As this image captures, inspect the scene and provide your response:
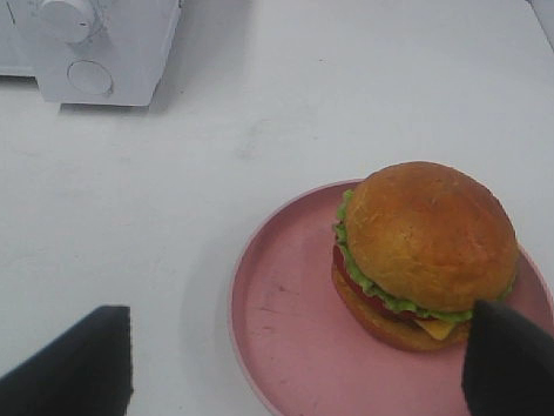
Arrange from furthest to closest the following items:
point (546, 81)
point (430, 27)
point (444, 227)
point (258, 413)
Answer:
point (430, 27), point (546, 81), point (258, 413), point (444, 227)

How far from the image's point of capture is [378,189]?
13.54 inches

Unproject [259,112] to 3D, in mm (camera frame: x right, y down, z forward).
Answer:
(-16, -89, 543)

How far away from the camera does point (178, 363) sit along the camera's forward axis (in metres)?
0.379

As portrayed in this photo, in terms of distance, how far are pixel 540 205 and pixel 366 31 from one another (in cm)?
27.7

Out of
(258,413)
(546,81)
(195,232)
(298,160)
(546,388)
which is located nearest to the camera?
(546,388)

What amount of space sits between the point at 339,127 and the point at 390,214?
21.4 centimetres

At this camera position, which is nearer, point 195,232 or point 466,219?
point 466,219

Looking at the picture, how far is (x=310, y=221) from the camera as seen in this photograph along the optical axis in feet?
1.438

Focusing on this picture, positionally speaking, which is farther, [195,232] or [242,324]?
[195,232]

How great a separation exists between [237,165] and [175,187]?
5.6 centimetres

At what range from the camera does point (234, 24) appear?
0.639 metres

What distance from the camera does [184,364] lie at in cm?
37.8

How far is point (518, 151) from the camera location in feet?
1.668

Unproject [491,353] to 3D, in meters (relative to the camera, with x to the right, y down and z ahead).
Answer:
(0.039, 0.027, 0.107)

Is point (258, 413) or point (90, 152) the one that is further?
point (90, 152)

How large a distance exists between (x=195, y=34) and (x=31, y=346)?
36.8cm

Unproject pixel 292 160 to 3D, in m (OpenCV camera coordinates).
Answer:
(0.014, -0.041, 0.500)

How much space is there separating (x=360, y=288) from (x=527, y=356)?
26.1 cm

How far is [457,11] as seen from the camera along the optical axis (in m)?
0.660

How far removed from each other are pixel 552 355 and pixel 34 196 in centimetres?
44.9

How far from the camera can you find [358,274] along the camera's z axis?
1.137ft

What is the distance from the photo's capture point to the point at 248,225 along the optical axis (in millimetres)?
453
